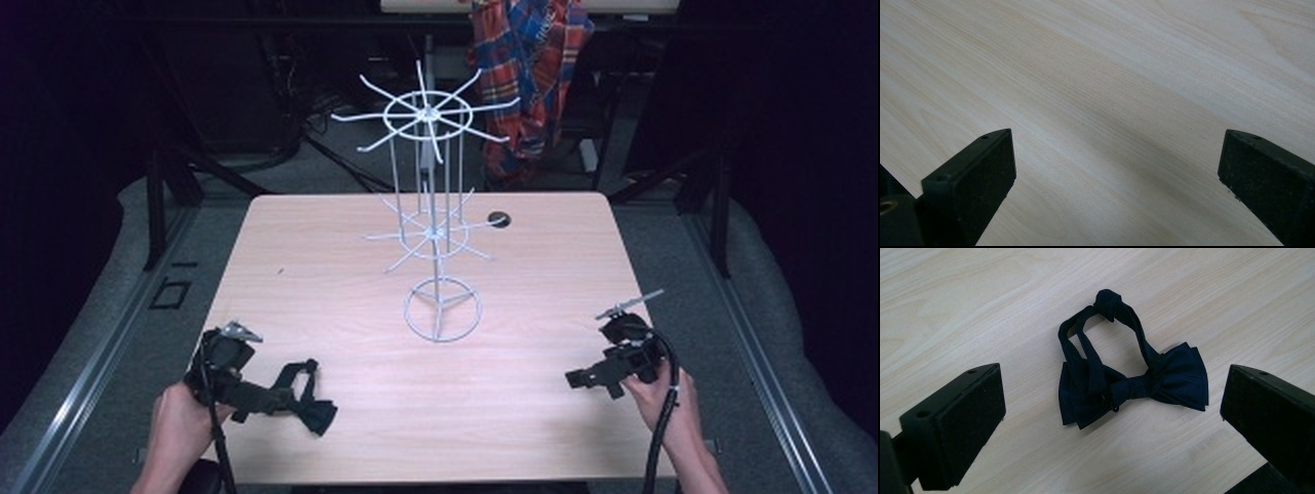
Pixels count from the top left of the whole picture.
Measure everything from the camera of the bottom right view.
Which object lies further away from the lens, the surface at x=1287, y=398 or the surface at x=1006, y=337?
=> the surface at x=1006, y=337
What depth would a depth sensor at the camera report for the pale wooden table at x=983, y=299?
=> 7.2 in
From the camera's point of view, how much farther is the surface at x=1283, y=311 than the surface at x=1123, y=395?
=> 1.3 in
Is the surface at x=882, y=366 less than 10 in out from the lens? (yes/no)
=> yes
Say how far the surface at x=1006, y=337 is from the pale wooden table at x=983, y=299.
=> 1.5 in
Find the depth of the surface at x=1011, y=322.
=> 7.1 in
